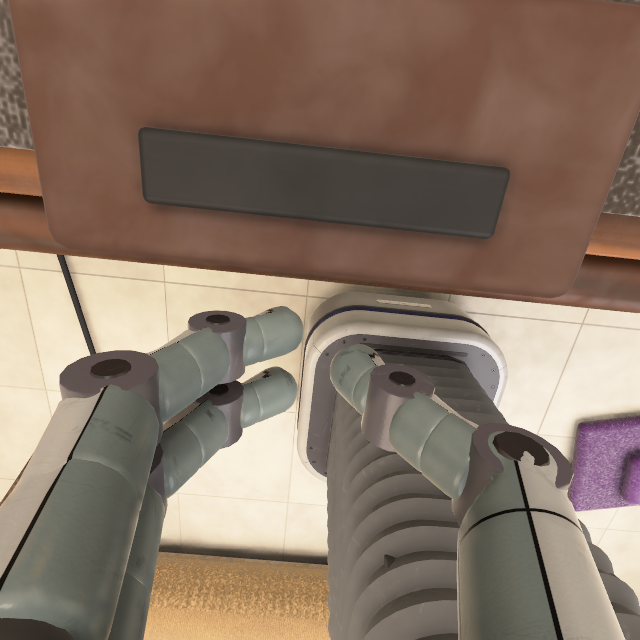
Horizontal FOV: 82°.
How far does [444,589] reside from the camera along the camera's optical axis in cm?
35.5

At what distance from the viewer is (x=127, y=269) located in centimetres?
101.4

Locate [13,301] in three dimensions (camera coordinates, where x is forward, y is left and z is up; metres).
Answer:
(1.054, 0.880, 0.053)

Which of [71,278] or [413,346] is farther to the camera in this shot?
[71,278]

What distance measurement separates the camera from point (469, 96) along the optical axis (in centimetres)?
17.1

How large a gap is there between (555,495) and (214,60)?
20.2cm

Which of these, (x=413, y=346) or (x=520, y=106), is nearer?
(x=520, y=106)

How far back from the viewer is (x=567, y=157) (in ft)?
0.591

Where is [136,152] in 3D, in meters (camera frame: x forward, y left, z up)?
(0.181, 0.091, 0.083)

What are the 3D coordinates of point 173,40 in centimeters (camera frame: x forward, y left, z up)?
(16.4, 6.5, 12.5)

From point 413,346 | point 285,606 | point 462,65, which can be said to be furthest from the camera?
point 285,606

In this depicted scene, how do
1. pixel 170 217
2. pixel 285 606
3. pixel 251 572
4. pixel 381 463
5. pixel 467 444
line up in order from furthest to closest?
pixel 251 572 → pixel 285 606 → pixel 381 463 → pixel 170 217 → pixel 467 444

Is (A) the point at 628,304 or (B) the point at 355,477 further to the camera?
(B) the point at 355,477

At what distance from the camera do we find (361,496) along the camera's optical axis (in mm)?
490

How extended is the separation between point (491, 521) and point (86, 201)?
0.720 feet

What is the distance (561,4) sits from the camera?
159 mm

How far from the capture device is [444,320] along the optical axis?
0.858 m

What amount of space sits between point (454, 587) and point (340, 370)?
36.6 centimetres

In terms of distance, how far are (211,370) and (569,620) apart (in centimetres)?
7.8

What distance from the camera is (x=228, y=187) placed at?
18.0 cm

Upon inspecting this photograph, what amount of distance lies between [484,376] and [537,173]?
2.415ft

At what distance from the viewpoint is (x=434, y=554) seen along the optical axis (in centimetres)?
38.4

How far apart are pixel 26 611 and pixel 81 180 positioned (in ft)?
0.666
